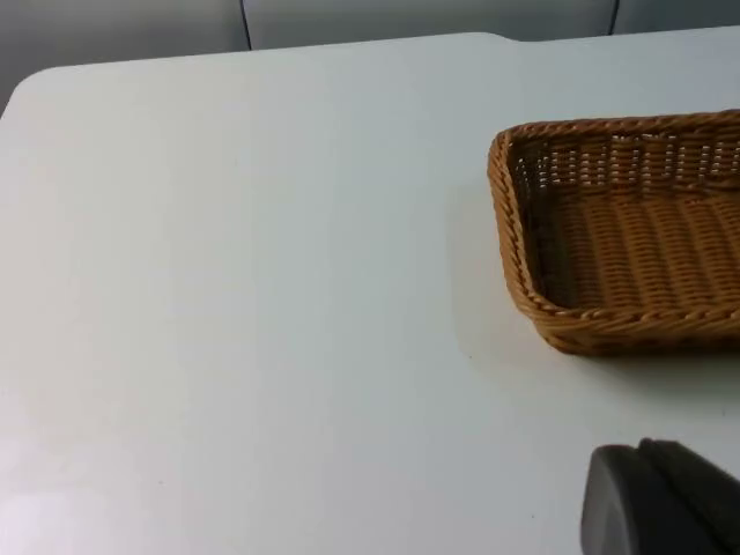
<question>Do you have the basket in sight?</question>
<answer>yes</answer>
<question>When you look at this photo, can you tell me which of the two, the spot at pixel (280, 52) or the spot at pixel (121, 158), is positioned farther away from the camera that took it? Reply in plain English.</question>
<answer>For the spot at pixel (280, 52) versus the spot at pixel (121, 158), the deeper object is the spot at pixel (280, 52).</answer>
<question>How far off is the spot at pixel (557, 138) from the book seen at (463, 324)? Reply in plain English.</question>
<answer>I can't find the book in this picture.</answer>
